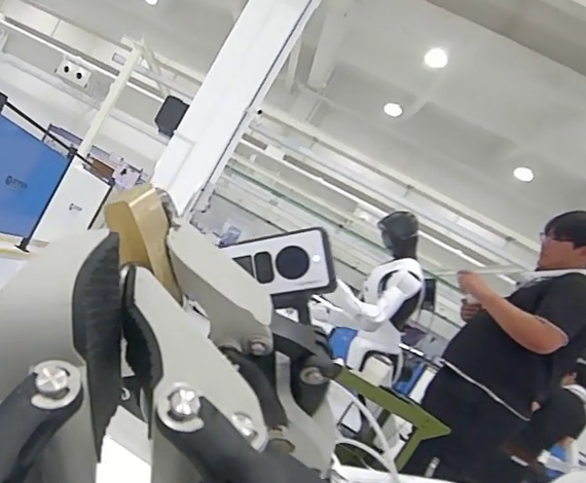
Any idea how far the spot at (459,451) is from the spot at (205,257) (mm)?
It comes to 2130 millimeters.
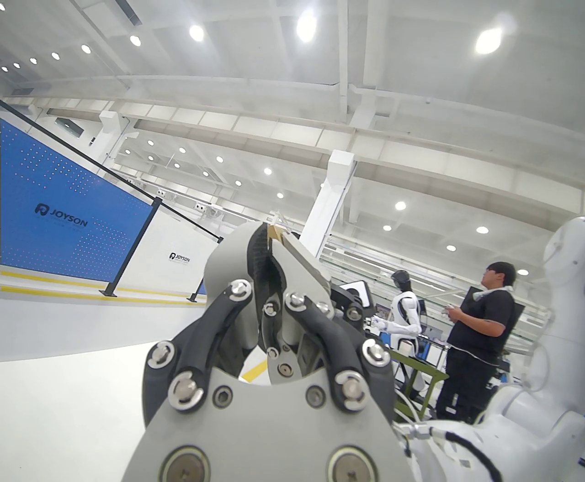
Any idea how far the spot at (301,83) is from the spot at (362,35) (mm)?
It comes to 1576 millimeters.
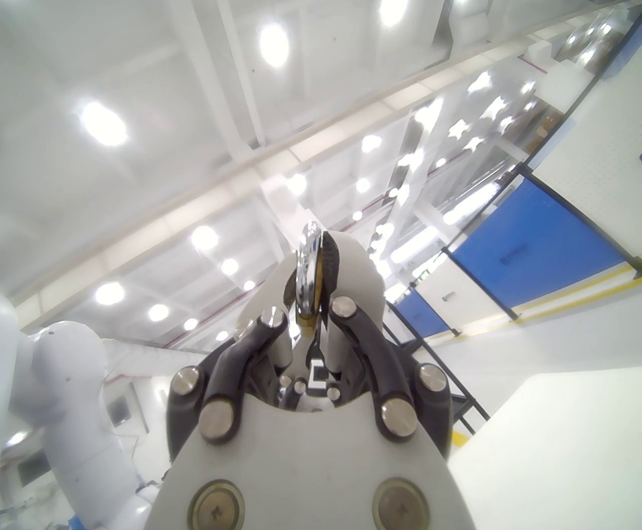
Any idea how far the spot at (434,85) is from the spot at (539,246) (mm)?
It comes to 3226 millimeters.
